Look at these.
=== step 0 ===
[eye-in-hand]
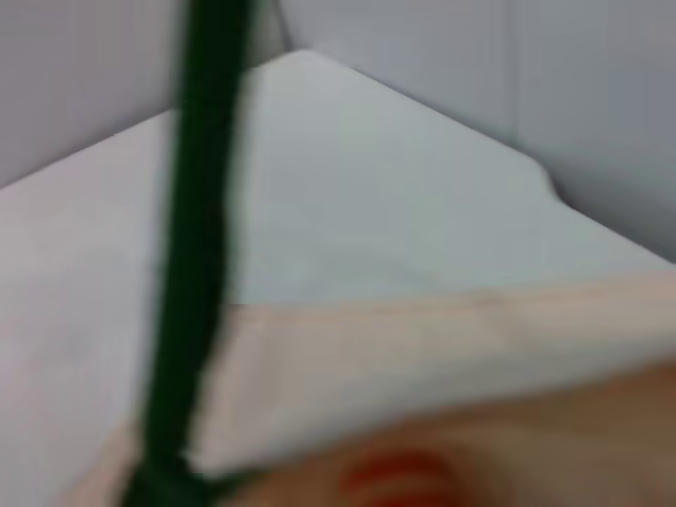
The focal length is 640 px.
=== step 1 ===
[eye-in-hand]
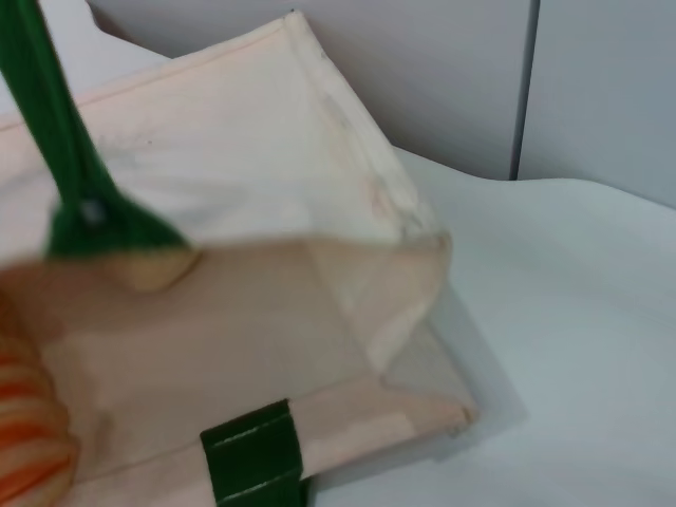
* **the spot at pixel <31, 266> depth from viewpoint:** 0.347 meters
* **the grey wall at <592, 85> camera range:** 0.298 meters
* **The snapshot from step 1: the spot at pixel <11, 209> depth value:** 0.378 meters
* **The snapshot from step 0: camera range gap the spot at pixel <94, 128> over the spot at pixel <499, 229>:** 0.275 meters
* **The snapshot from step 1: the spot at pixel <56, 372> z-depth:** 0.305 meters
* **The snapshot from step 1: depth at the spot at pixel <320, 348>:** 0.293 meters
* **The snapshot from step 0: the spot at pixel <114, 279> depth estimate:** 0.497 meters
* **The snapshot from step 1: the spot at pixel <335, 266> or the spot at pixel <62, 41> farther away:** The spot at pixel <62, 41>
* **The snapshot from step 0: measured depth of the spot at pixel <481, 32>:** 0.477 meters
